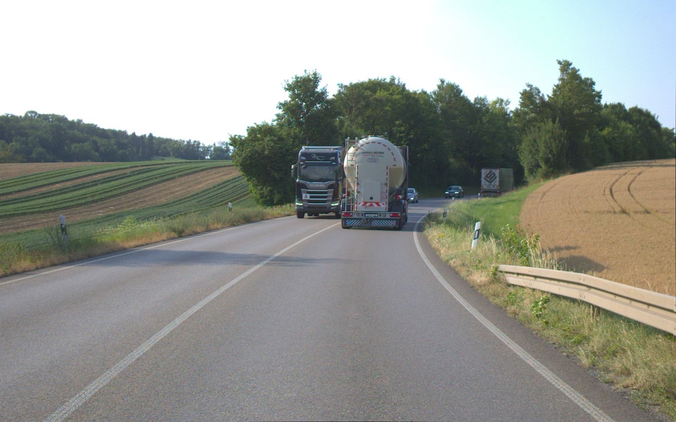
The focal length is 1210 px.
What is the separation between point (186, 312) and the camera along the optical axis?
15.3 metres

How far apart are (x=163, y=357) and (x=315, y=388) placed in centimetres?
215

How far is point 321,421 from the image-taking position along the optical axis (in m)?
8.19

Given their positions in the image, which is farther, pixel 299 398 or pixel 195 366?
pixel 195 366

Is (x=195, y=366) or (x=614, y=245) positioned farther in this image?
(x=614, y=245)

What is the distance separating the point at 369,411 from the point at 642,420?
1.92 meters

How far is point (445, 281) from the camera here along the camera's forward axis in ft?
69.7

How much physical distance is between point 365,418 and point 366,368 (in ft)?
7.65

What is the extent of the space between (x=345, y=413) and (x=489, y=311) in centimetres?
793

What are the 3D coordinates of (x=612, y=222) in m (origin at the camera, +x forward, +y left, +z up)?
(68.87, -15.80, -0.92)

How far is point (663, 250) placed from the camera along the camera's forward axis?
52.2 metres

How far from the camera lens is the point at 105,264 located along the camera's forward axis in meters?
24.8

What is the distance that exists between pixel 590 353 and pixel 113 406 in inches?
204

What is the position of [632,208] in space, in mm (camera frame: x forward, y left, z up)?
(79539, -19564, -105)

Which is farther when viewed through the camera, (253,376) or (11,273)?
(11,273)

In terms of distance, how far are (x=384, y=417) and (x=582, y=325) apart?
6038 mm

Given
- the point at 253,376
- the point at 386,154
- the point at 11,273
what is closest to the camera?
the point at 253,376

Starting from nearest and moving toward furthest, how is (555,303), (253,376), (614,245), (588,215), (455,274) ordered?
(253,376) < (555,303) < (455,274) < (614,245) < (588,215)

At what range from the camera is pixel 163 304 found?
16386 millimetres

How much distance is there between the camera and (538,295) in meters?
16.8

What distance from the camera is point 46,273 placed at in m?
22.0

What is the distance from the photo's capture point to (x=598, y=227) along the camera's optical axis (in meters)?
66.9

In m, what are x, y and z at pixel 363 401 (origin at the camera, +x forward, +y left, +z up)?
(8.90, -0.21, -1.43)
